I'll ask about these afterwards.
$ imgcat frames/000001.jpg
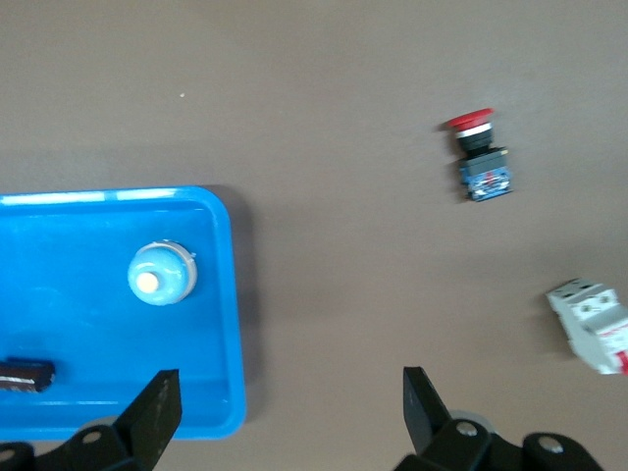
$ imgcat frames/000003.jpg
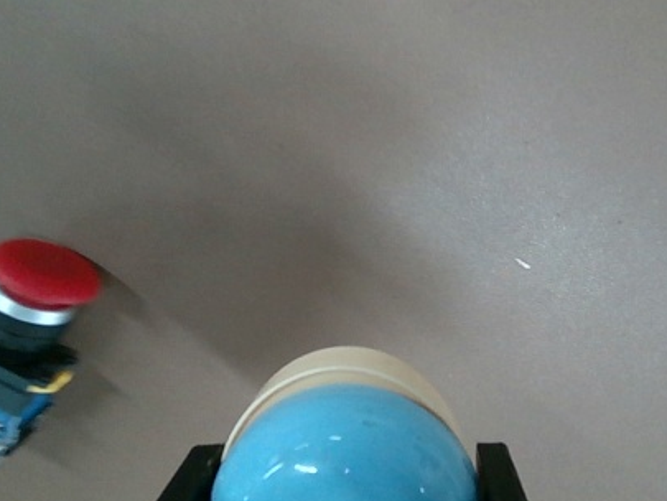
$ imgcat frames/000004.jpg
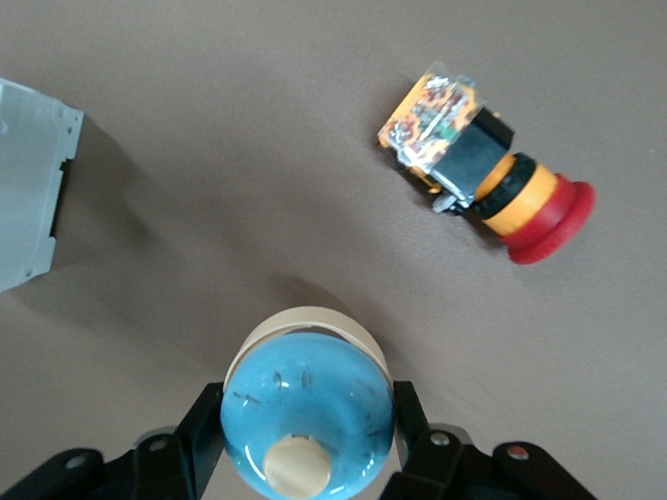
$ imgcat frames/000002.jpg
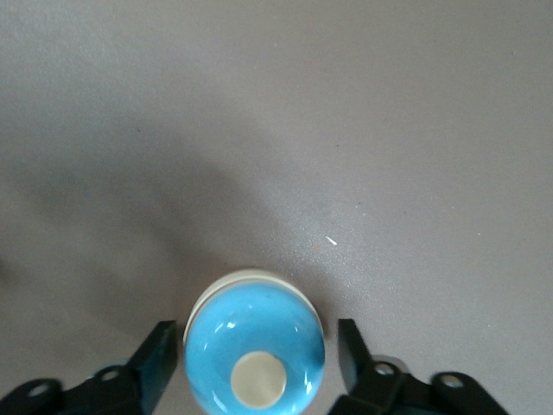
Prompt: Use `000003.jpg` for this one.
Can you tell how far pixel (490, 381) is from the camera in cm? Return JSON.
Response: {"answer_cm": 25.2}

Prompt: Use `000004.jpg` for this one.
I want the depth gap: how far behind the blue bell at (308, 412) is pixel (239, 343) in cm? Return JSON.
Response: {"answer_cm": 6.4}

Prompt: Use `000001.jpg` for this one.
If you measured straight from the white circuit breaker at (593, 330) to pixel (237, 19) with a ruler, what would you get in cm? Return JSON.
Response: {"answer_cm": 42.3}

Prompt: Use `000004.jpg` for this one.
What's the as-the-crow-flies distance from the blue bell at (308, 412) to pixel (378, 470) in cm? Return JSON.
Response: {"answer_cm": 3.2}

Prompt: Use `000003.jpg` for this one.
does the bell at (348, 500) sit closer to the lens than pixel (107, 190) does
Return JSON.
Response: {"answer": true}

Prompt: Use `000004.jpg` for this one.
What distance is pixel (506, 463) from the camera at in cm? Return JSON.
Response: {"answer_cm": 9.9}

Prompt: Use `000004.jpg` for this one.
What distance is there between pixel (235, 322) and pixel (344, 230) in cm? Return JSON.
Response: {"answer_cm": 6.4}

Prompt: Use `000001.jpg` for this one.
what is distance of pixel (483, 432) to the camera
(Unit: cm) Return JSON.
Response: {"answer_cm": 10.2}

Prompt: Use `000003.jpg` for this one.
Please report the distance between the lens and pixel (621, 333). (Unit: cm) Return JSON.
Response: {"answer_cm": 24.6}

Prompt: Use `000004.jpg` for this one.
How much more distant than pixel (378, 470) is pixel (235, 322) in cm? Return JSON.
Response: {"answer_cm": 5.4}

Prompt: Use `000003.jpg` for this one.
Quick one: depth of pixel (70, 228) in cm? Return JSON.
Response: {"answer_cm": 25.5}

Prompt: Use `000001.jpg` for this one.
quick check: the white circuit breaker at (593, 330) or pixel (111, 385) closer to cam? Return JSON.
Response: {"answer": "white circuit breaker at (593, 330)"}

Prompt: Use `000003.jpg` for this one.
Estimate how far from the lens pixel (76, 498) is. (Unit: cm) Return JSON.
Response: {"answer_cm": 27.5}

